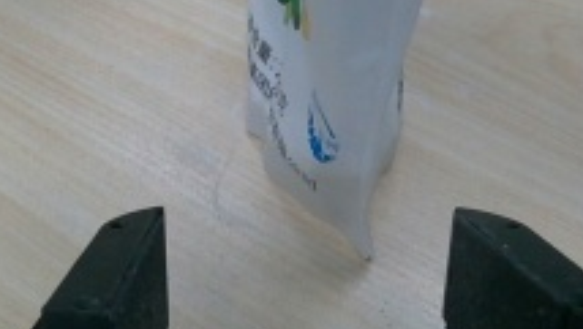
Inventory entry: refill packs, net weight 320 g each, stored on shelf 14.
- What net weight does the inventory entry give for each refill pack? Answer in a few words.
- 320 g
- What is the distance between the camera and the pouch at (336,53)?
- approximately 10.4 cm
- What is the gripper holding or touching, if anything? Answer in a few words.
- Nothing
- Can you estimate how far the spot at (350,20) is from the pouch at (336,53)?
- approximately 0.8 cm
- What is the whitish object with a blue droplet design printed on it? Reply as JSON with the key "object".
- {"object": "plastic pouch"}
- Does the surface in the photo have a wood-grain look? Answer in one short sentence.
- Yes, the surface has a light wood-grain look.
